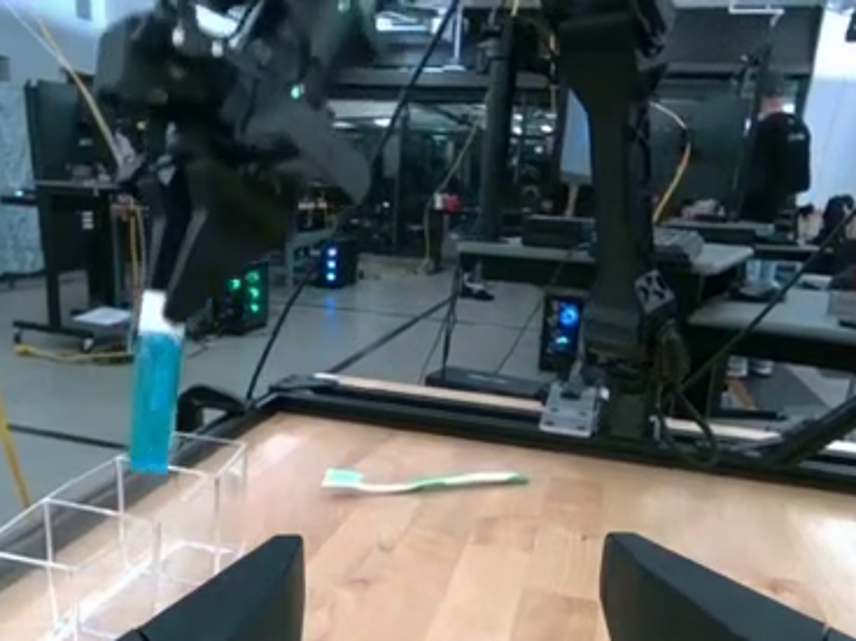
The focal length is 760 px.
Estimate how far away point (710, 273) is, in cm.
121.0
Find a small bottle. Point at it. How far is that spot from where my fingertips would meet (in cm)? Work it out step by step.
Where the fingertips would meet: at (449, 559), depth ≈ 11.0 cm
Small bottle: at (157, 346), depth ≈ 37.2 cm
Ahead = object depth - fingertip depth = 37.2 - 11.0 = 26.2 cm
Right of the fingertips ≈ -11.9 cm
Down from the fingertips ≈ -5.9 cm
Distance = sqrt(ahead^2 + right^2 + down^2) = sqrt(26.2^2 + (-11.9)^2 + (-5.9)^2) = 29.4 cm
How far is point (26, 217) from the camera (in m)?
4.67
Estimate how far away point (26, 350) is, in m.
4.11
